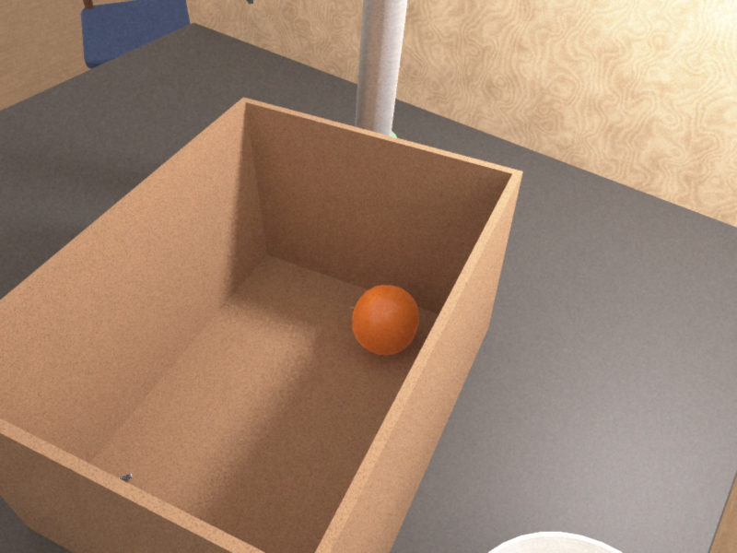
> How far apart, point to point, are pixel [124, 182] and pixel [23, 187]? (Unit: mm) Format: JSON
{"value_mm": 142}
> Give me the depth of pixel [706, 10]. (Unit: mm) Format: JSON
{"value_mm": 739}
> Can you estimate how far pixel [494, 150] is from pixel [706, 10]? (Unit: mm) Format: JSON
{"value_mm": 338}
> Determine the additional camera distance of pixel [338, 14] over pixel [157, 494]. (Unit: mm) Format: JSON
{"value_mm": 479}
